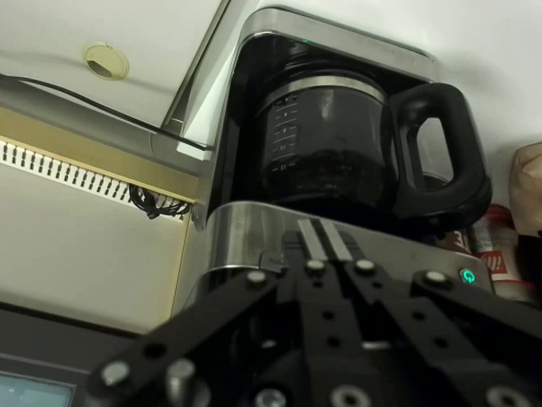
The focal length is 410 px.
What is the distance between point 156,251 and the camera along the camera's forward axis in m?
0.644

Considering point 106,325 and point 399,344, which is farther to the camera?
point 106,325

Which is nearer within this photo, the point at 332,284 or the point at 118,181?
the point at 332,284

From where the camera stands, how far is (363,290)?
0.120 m

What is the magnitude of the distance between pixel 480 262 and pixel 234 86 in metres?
0.247

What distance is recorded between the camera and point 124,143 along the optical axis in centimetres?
68.4

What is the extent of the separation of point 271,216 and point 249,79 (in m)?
0.192

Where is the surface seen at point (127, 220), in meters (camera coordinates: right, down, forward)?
(-0.231, 0.027, 0.649)

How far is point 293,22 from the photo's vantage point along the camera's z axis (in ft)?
1.232

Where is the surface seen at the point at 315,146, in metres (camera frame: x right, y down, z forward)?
(0.035, -0.045, 0.330)

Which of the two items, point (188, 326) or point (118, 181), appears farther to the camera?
point (118, 181)

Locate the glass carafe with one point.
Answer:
(329, 135)

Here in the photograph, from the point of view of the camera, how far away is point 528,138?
1.617ft

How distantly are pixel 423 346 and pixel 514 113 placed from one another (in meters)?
0.457

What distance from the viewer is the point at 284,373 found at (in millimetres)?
90

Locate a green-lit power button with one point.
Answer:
[467, 276]

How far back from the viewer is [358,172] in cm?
32.3

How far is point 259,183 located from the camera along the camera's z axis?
1.110 feet

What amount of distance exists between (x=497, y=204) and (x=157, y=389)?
23.99 inches
